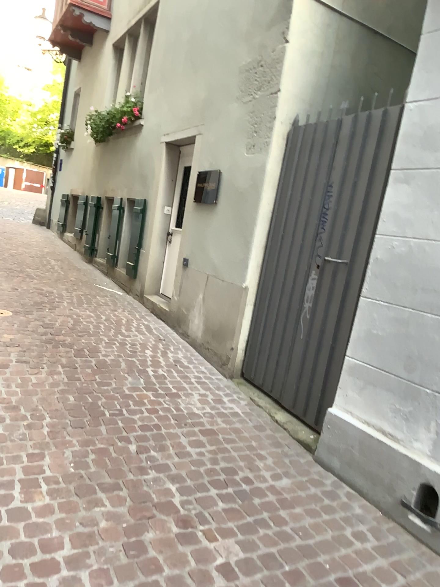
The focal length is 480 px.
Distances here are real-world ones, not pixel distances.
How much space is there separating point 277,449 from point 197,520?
2.96ft

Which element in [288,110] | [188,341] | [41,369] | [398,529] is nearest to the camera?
[398,529]

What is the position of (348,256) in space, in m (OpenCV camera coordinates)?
(0.80, -0.19, 3.02)

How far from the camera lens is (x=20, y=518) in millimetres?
1914

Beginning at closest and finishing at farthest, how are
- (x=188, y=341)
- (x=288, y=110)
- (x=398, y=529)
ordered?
(x=398, y=529), (x=288, y=110), (x=188, y=341)

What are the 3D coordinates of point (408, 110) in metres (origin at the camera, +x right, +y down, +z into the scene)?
(0.99, -0.93, 2.55)

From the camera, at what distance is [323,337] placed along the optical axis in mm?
3123

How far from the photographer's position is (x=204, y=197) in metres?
4.62

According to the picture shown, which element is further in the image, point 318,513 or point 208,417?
point 208,417

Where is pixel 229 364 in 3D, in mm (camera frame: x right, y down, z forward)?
(81, 629, 3938)

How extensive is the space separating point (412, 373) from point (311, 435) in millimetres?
911

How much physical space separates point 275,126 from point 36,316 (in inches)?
108

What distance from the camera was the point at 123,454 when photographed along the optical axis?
253 centimetres

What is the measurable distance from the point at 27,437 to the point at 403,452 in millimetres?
1901

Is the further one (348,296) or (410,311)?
(348,296)

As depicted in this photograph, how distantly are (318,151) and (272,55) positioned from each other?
3.13ft

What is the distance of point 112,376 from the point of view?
3529 millimetres

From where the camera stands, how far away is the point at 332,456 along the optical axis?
108 inches

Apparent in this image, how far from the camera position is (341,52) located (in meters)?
3.88

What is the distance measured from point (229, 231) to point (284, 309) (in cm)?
97

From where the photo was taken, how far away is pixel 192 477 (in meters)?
2.44

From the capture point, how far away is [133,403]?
3.14m
